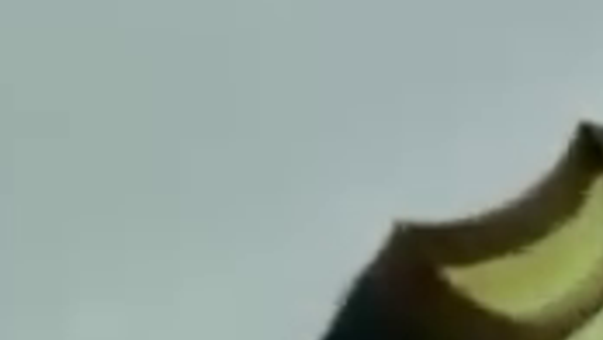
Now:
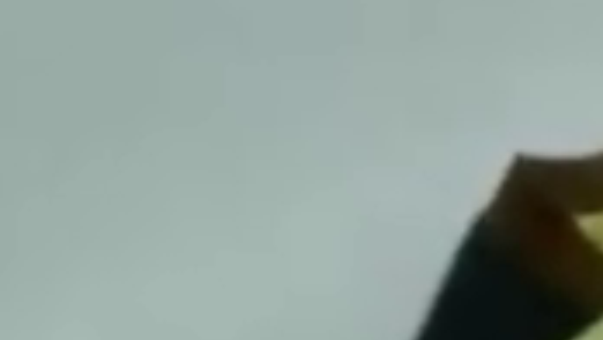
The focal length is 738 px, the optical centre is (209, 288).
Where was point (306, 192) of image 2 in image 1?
[227, 256]
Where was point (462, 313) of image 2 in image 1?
out of view
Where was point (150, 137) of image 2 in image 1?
[108, 212]
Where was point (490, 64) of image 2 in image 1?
[391, 142]
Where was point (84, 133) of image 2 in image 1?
[58, 208]
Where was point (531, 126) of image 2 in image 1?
[421, 196]
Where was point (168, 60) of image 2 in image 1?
[124, 147]
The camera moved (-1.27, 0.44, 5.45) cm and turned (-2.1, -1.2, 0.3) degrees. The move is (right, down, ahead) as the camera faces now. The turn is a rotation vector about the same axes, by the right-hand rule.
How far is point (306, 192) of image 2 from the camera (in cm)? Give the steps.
Match in image 1: (227, 256)
Lens distortion: small
Without the rotation = (227, 256) rotated by (2.1, 1.2, -0.3) degrees = (242, 229)
Disparity in x = 242 - 306 = -64 px
Pixels from centre = 242 - 209 = 33 px
Depth = (focal length × move right - pixels from centre × move ahead) / disparity = (738 × (-1.27) - 33 × 5.45) / (-64) = (-937.26 - 179.85) / (-64) = -1117.11 / (-64) = 17.5 cm
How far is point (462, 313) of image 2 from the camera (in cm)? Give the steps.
Match in image 1: out of view, so can't triangulate
Estimated depth ≈ 15.6 cm
